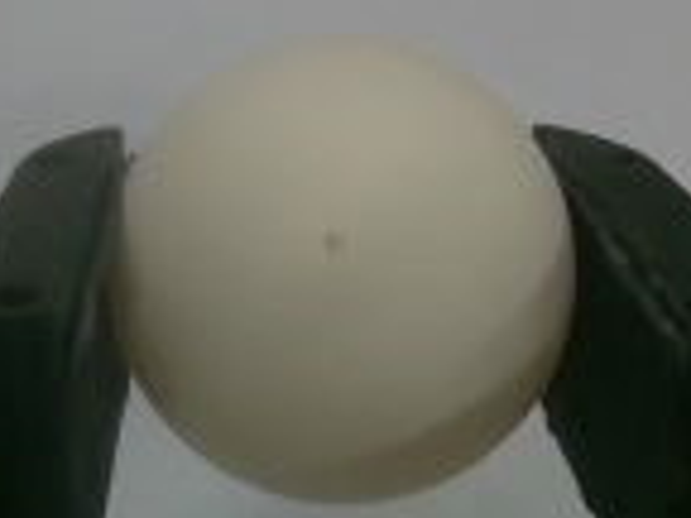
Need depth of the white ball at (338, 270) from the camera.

0.067 metres

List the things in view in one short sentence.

A cream-white ball with a small dark mark and two dark gripper fingers are in view against a plain grey background.

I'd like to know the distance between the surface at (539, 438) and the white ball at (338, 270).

0.149 metres

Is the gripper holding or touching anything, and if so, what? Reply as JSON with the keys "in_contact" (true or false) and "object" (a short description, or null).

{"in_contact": true, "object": "cream-white ball"}

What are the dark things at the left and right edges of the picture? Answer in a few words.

The gripper's fingers

